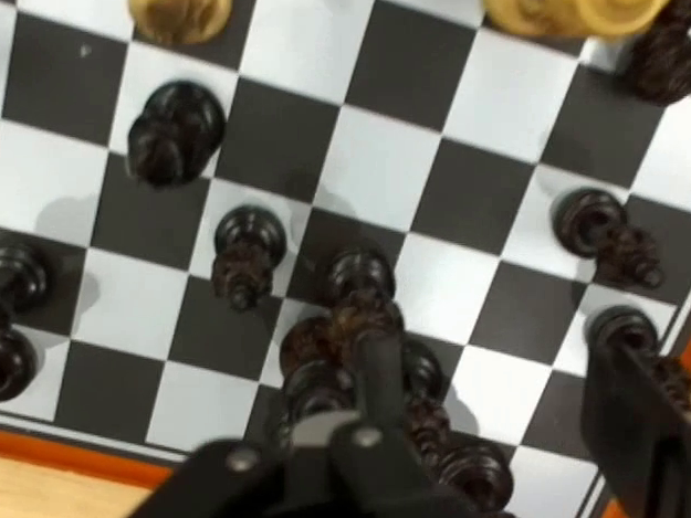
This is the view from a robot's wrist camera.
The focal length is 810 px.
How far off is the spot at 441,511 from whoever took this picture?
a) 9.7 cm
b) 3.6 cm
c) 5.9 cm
a
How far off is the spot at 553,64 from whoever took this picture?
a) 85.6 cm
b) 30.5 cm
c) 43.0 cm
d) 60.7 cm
b
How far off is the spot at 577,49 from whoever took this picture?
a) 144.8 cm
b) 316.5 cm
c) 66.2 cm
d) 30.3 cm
d
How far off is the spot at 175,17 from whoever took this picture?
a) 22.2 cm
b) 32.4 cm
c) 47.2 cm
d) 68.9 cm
a
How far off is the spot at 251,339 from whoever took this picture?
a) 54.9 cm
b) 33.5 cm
b
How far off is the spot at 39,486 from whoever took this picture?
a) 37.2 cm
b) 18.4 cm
a
